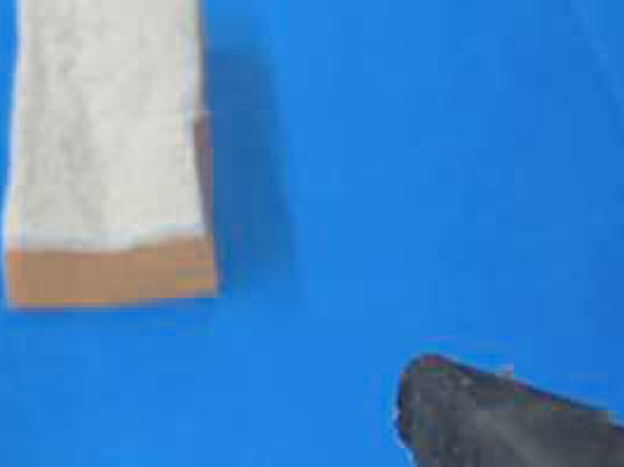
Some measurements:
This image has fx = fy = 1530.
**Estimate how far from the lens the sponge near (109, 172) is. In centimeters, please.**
42.4 centimetres

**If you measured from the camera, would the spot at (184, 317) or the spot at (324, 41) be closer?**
the spot at (184, 317)

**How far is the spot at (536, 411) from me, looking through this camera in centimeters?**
12.3 centimetres

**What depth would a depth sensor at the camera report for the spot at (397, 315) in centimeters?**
42.1 centimetres

